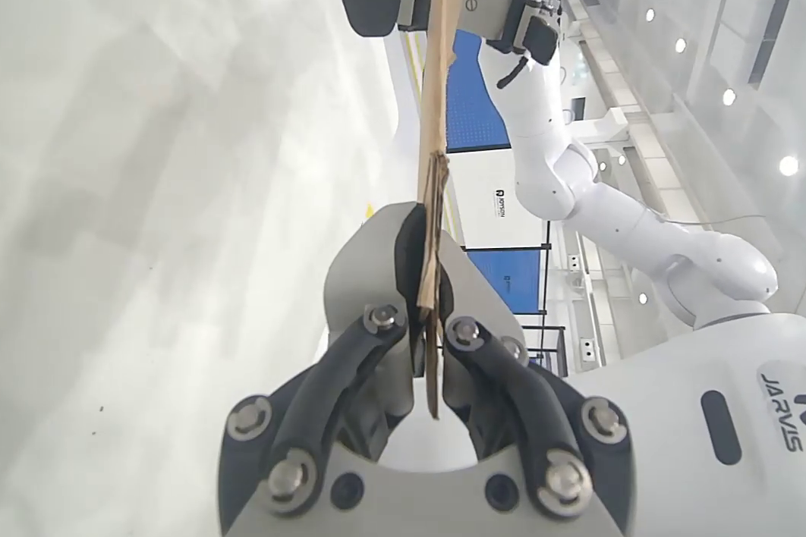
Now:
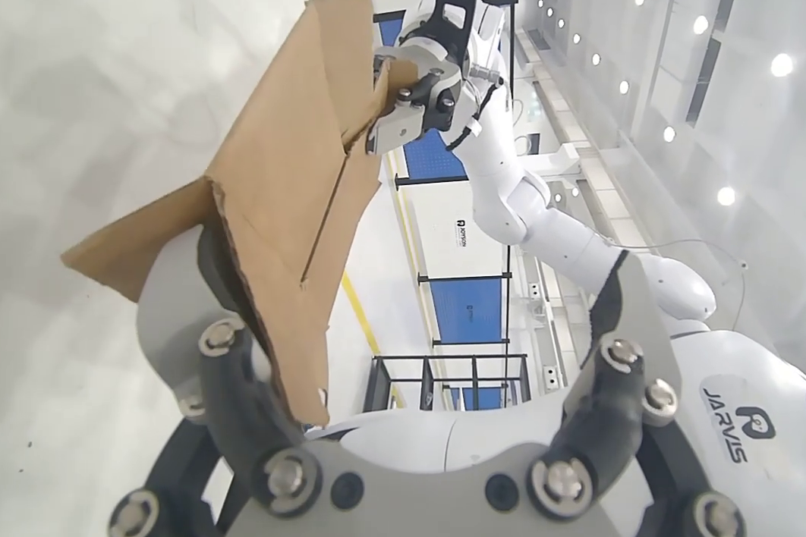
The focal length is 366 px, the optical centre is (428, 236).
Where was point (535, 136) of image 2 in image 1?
[580, 100]
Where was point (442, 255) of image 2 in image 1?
[480, 225]
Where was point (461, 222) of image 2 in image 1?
[499, 192]
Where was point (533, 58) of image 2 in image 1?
[580, 15]
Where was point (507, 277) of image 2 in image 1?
[546, 249]
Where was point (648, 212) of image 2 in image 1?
[701, 183]
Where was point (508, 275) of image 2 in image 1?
[547, 247]
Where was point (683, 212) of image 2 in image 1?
[740, 183]
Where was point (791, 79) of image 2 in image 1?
out of view
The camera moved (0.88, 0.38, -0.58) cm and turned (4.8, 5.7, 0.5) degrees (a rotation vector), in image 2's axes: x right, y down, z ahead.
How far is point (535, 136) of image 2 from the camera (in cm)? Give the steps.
Same point in image 1: (580, 100)
Lens distortion: small
Corrected for the turn = (580, 100) rotated by (-4.8, -5.7, -0.5) degrees = (535, 137)
Disparity in y = 137 - 136 = 1 px, too small to triangulate
Depth by eye ~ 644.5 cm
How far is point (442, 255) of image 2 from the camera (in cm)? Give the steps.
Same point in image 1: (480, 225)
Lens distortion: small
Corrected for the turn = (480, 225) rotated by (-4.8, -5.7, -0.5) degrees = (443, 255)
Disparity in x = 443 - 442 = 1 px, too small to triangulate
Depth by eye ~ 422.6 cm
